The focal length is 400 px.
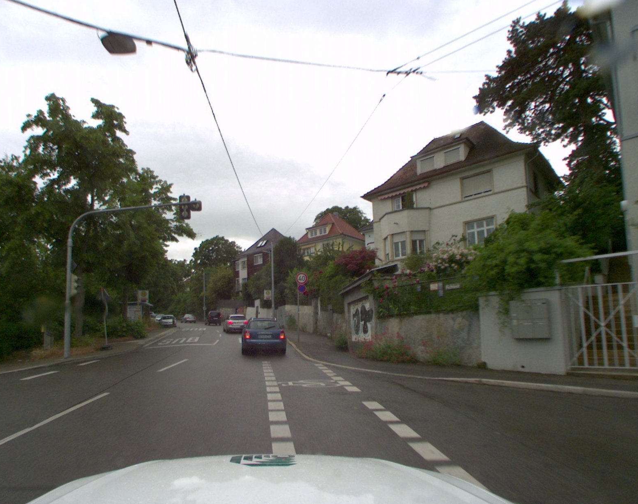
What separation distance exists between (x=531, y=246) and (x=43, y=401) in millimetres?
10707

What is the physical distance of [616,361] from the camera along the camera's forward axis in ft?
31.1

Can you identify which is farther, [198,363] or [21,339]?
[21,339]

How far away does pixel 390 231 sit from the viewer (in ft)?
97.3

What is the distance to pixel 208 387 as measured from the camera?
295 inches

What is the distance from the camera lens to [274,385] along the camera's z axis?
7.82 metres

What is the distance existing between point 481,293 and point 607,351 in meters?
2.70

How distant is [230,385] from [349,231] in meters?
51.4

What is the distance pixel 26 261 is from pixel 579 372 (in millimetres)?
21039

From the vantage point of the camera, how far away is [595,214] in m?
18.4

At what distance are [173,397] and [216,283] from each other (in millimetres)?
61536

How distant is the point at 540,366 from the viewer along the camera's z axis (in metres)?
9.77

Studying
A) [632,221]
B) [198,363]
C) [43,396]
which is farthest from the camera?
[198,363]

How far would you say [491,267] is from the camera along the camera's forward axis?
1086cm

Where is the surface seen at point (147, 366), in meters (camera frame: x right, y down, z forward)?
(-5.10, 3.32, 10.83)

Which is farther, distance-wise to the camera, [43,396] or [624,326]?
[624,326]

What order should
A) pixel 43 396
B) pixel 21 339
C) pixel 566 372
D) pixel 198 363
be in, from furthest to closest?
pixel 21 339, pixel 198 363, pixel 566 372, pixel 43 396

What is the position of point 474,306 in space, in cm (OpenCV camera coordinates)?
(397, 146, 1109)

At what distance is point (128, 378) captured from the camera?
8513 mm

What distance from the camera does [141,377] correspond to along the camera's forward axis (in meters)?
8.74

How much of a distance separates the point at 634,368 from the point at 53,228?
19.4 meters

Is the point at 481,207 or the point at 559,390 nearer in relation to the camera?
the point at 559,390

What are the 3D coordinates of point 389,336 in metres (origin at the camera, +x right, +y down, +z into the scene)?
(2.13, 2.67, 12.78)
